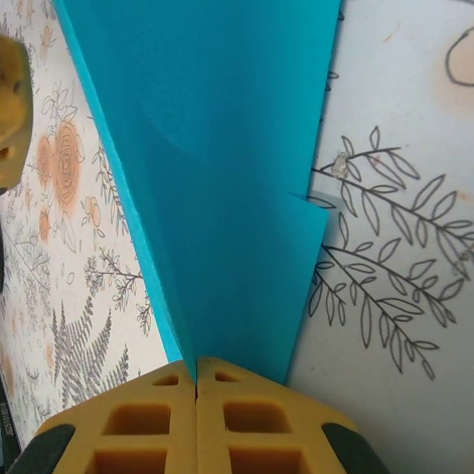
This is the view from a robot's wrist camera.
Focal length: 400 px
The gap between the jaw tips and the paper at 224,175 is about 5 centimeters.
